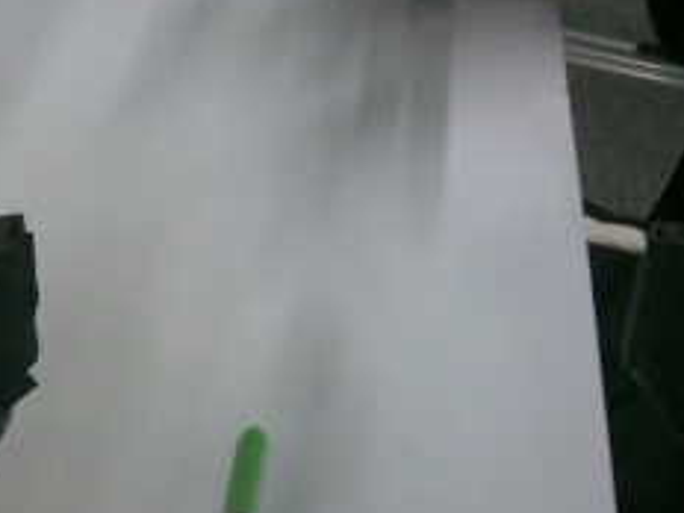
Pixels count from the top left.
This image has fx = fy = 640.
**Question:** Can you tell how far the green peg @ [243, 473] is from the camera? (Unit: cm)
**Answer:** 18.8 centimetres

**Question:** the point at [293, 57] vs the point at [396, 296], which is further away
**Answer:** the point at [293, 57]

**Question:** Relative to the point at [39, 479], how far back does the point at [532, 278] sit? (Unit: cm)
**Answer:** 6.6 centimetres

